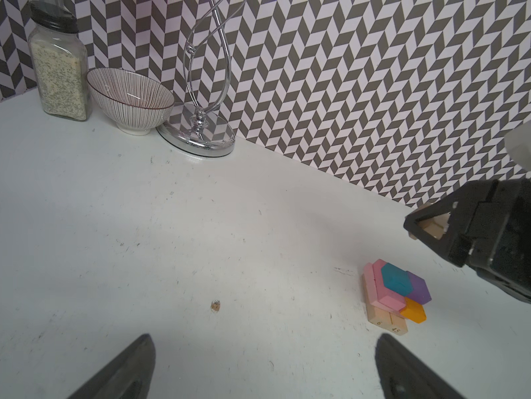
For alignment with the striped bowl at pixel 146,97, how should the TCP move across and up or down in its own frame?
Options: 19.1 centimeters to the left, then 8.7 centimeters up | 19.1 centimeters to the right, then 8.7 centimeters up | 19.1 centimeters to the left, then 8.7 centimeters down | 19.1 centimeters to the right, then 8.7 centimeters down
19.1 centimeters to the left, then 8.7 centimeters up
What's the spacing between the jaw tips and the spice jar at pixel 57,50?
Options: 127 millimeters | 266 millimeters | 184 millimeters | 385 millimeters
385 millimeters
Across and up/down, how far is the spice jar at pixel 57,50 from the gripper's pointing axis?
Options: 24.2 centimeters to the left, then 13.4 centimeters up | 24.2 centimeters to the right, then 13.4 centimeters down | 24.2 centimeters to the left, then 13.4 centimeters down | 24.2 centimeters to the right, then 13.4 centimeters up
24.2 centimeters to the left, then 13.4 centimeters up
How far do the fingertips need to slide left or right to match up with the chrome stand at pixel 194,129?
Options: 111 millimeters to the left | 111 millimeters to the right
111 millimeters to the left
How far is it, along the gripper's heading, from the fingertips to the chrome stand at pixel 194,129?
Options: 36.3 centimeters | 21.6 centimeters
36.3 centimeters
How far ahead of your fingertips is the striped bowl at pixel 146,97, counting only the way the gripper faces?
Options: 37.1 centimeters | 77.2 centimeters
37.1 centimeters
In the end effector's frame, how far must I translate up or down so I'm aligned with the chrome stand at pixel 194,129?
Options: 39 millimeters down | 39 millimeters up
39 millimeters up
